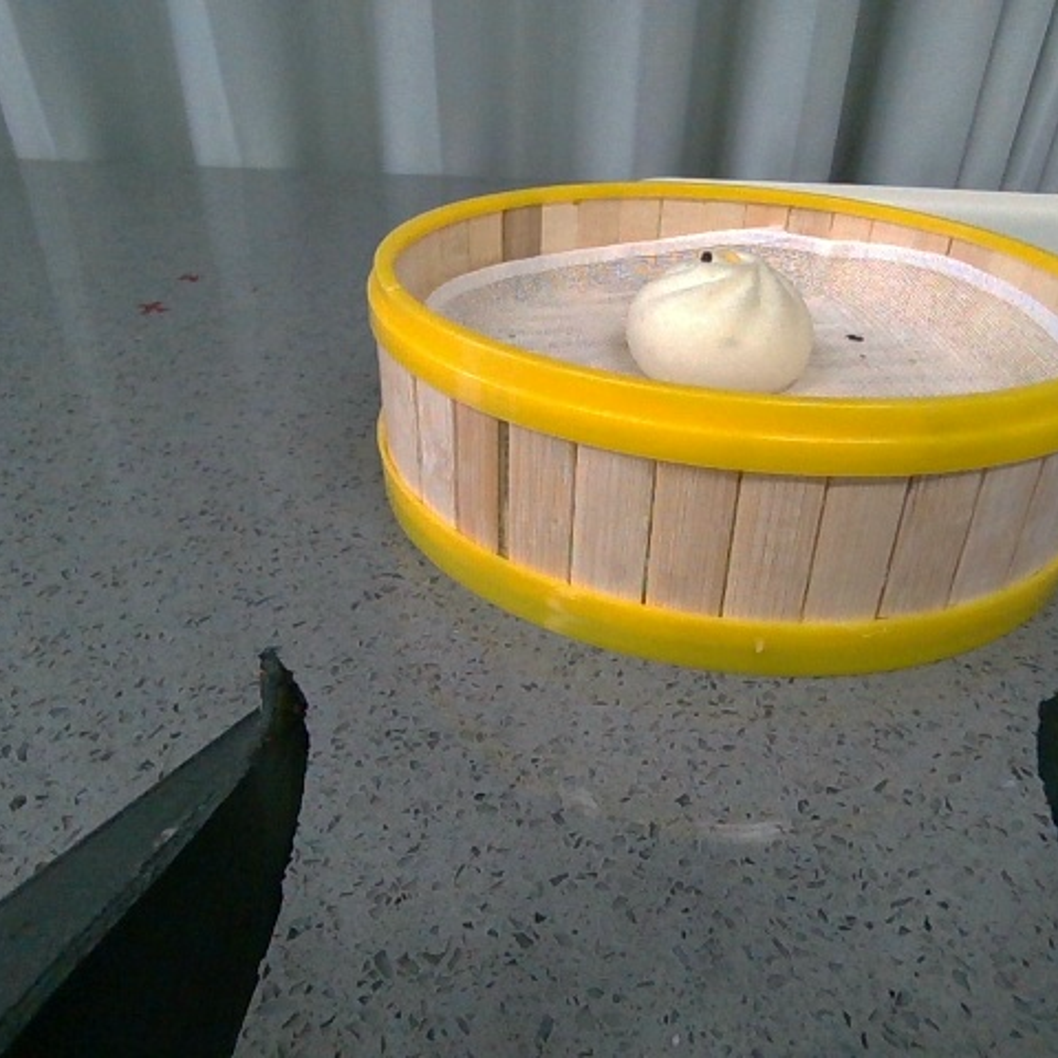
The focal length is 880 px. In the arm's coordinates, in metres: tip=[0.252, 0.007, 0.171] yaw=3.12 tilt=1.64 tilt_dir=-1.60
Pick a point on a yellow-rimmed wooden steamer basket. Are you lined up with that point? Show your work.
Yellow-rimmed wooden steamer basket: pixel (765, 508)
Spot straight below the gripper: (634, 1056)
Gap right in the picture ~ 0.028 m
Gap up in the picture ~ 0.082 m
Picture right, in the arm's axes = (cos(yaw), sin(yaw)) = (cos(3.12), sin(3.12)) = (-1.000, 0.022)
Picture up, in the arm's axes = (-sin(yaw), cos(yaw)) = (-0.022, -1.000)
Move = gap right * picture right + gap up * picture up = 0.028 * (-1.000, 0.022) + 0.082 * (-0.022, -1.000) = (-0.030, -0.081) m
New position = tip + move = (0.252, 0.007) + (-0.030, -0.081) = (0.222, -0.074) m
Distance to move = sqrt((-0.030)**2 + (-0.081)**2) = 0.086 m
Lined up (within 0.02 m)? 0.086 >= 0.02, so no
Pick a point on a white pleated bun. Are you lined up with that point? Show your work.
White pleated bun: pixel (717, 322)
Spot straight below the gripper: (634, 1056)
Gap right in the picture ~ 0.030 m
Gap up in the picture ~ 0.176 m
Picture right, in the arm's axes = (cos(yaw), sin(yaw)) = (cos(3.12), sin(3.12)) = (-1.000, 0.022)
Picture up, in the arm's axes = (-sin(yaw), cos(yaw)) = (-0.022, -1.000)
Move = gap right * picture right + gap up * picture up = 0.030 * (-1.000, 0.022) + 0.176 * (-0.022, -1.000) = (-0.034, -0.175) m
New position = tip + move = (0.252, 0.007) + (-0.034, -0.175) = (0.218, -0.168) m
Distance to move = sqrt((-0.034)**2 + (-0.175)**2) = 0.178 m
Lined up (within 0.02 m)? 0.178 >= 0.02, so no
